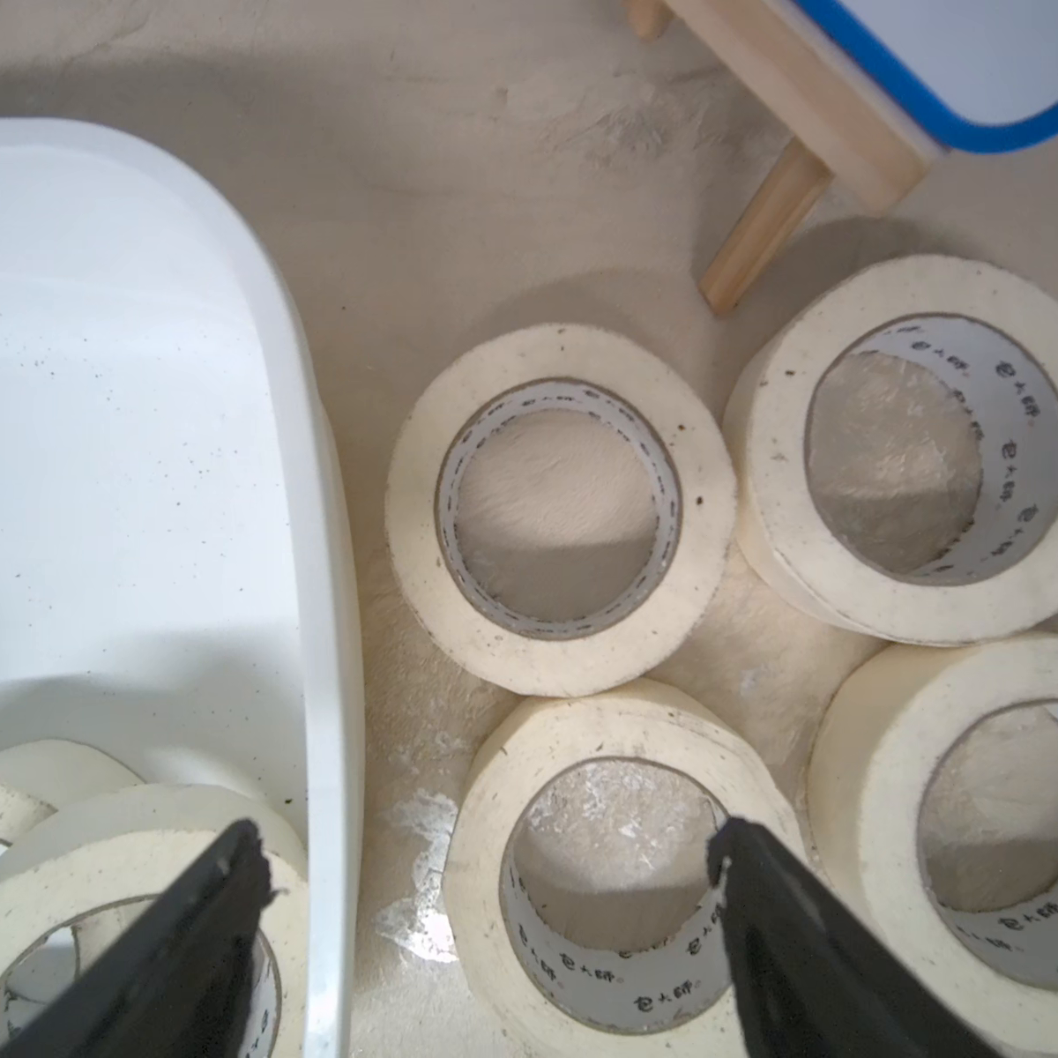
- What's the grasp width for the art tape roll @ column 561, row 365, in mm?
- Best guess: 114mm.
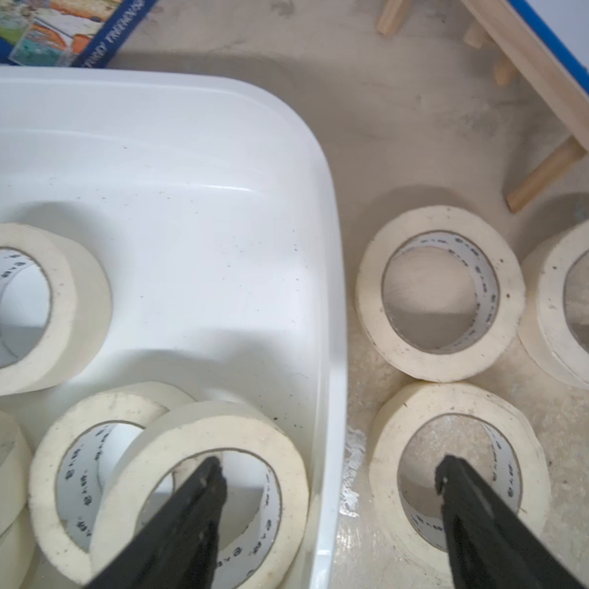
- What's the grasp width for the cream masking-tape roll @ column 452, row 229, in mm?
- Best guess: 114mm.
